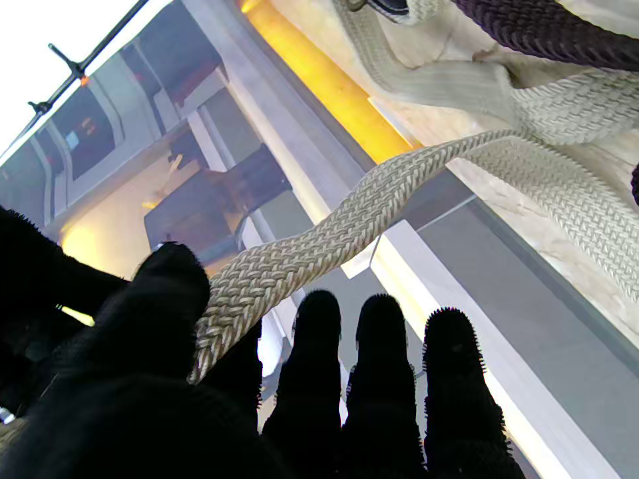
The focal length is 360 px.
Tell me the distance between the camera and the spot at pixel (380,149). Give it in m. I'd estimate 0.530 m.
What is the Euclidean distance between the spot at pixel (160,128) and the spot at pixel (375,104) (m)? Around 0.436 m, point to point.
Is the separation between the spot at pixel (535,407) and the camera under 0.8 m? yes
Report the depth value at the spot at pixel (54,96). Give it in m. 0.883 m or so.
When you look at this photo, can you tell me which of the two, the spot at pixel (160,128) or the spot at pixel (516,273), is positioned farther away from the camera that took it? The spot at pixel (160,128), I'd say.
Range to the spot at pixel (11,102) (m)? Maybe 0.859 m.
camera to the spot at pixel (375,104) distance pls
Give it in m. Depth: 0.567 m.
